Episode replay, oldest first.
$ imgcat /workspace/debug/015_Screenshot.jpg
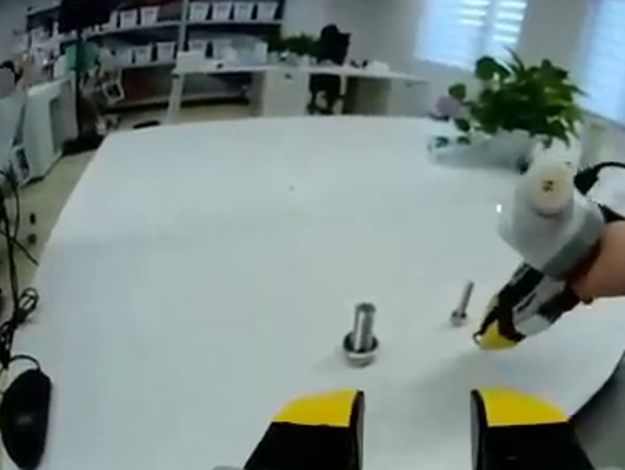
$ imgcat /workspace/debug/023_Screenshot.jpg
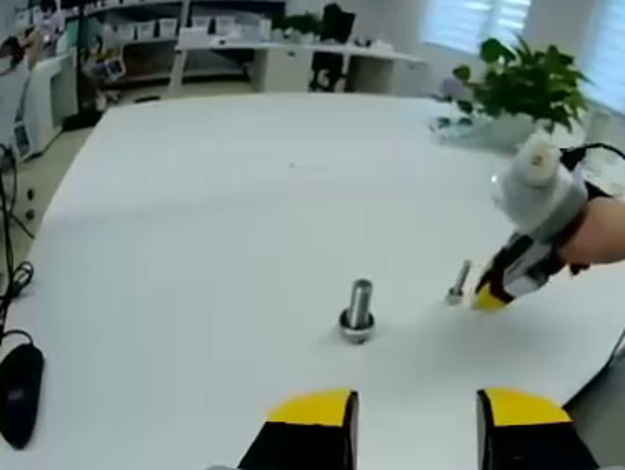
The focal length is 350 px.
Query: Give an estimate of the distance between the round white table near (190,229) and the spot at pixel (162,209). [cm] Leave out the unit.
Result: 8.3
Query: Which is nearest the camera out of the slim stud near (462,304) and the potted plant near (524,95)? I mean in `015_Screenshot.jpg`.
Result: slim stud
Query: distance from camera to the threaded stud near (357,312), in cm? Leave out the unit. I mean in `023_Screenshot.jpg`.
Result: 33.4
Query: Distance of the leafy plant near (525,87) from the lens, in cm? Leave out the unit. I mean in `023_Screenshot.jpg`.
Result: 78.0
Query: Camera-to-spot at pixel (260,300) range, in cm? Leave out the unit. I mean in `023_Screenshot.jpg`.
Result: 39.0
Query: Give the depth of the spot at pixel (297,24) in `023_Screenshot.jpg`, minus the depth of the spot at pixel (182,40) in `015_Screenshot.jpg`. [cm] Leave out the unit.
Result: -132.6
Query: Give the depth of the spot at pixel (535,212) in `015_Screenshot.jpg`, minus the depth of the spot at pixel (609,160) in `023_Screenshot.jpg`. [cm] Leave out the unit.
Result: -83.9
